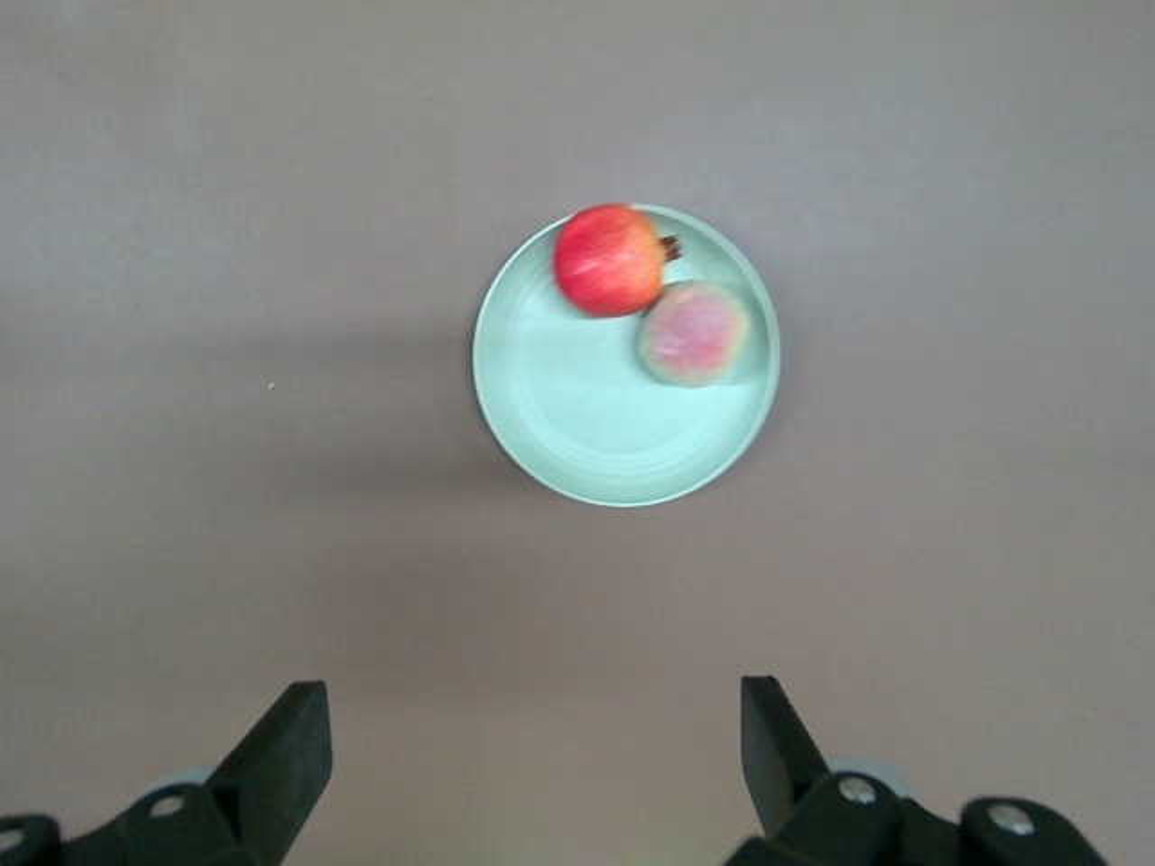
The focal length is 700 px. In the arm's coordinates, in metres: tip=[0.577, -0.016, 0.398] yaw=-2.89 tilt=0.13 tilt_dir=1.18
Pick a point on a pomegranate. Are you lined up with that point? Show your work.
Pomegranate: at (609, 260)
Going straight down, the gripper lands at: (602, 403)
Offset right in the picture ≈ 0.008 m
Offset up in the picture ≈ 0.106 m
Picture right, in the arm's axes = (cos(yaw), sin(yaw)) = (cos(-2.89), sin(-2.89)) = (-0.969, -0.249)
Picture up, in the arm's axes = (-sin(yaw), cos(yaw)) = (0.249, -0.969)
Move = offset right × picture right + offset up × picture up = 0.008 × (-0.969, -0.249) + 0.106 × (0.249, -0.969) = (0.019, -0.105) m
Goal = tip + move = (0.577, -0.016) + (0.019, -0.105) = (0.596, -0.121) m
Length of the move = √(0.019² + (-0.105)²) = 0.107 m
Lined up (within 0.02 m)? 0.107 ≥ 0.02, so no
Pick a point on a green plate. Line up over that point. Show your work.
Green plate: at (596, 433)
Going straight down, the gripper lands at: (602, 403)
Offset right in the picture ≈ -0.004 m
Offset up in the picture ≈ -0.024 m
Picture right, in the arm's axes = (cos(yaw), sin(yaw)) = (cos(-2.89), sin(-2.89)) = (-0.969, -0.249)
Picture up, in the arm's axes = (-sin(yaw), cos(yaw)) = (0.249, -0.969)
Move = offset right × picture right + offset up × picture up = -0.004 × (-0.969, -0.249) + (-0.024) × (0.249, -0.969) = (-0.002, 0.024) m
Goal = tip + move = (0.577, -0.016) + (-0.002, 0.024) = (0.575, 0.008) m
Length of the move = √((-0.002)² + 0.024²) = 0.024 m
Already lined up (within 0.02 m)? 0.024 ≥ 0.02, so no
